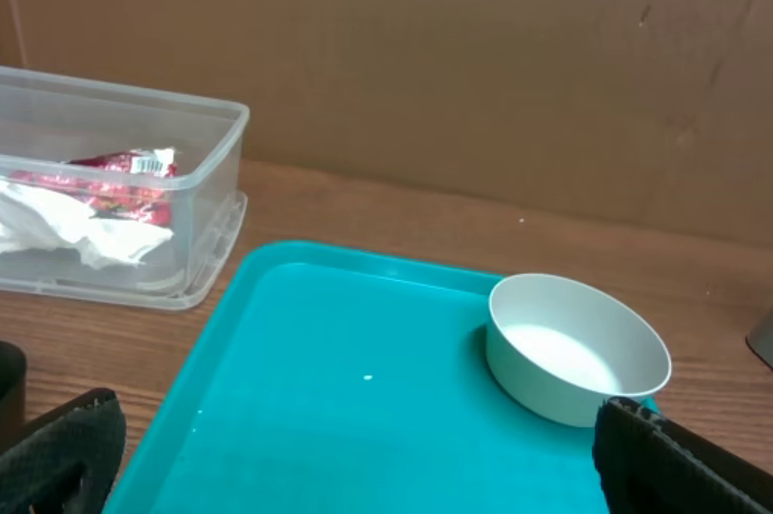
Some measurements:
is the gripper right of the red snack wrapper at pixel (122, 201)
yep
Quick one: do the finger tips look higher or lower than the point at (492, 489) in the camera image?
higher
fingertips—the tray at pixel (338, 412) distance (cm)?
21.6 cm
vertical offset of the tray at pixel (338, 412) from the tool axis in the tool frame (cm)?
15.2 cm down
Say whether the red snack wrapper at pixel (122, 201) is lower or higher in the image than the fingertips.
higher
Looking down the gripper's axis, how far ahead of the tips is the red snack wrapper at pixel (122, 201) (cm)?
22.7 cm
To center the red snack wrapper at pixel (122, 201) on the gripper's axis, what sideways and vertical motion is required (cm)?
15.6 cm to the left; 4.5 cm down
